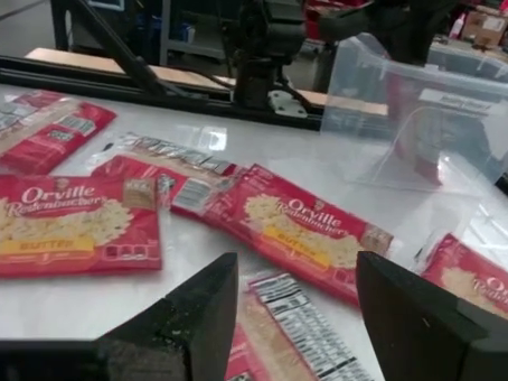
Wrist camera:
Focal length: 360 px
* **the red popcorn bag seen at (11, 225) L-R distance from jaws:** Left 7.4 inches.
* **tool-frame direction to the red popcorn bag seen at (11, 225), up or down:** Down.
